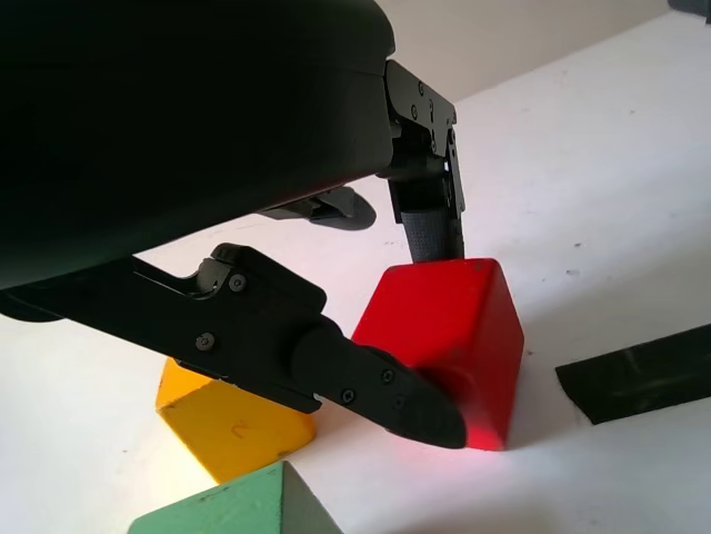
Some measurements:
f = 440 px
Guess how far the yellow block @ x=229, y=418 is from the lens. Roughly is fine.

I'd say 17 cm.

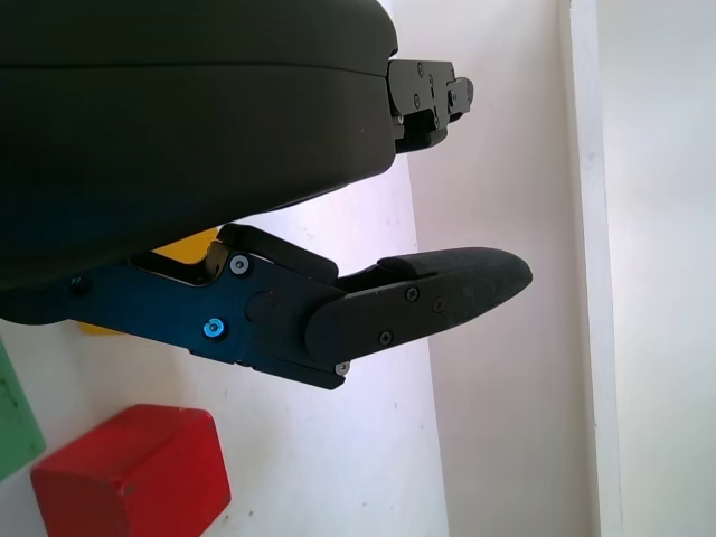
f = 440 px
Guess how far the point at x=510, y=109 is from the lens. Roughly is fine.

I'd say 53 cm.

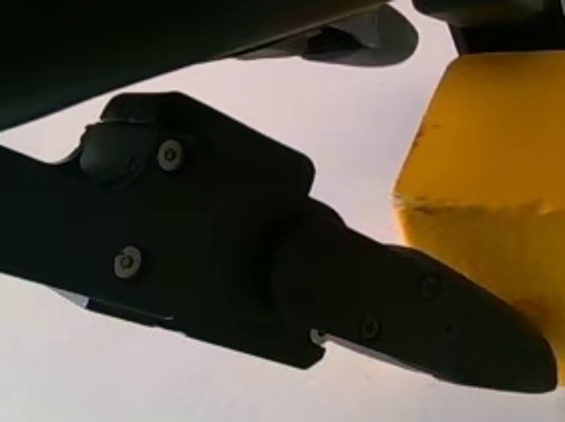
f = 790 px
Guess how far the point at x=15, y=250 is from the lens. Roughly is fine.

I'd say 8 cm.

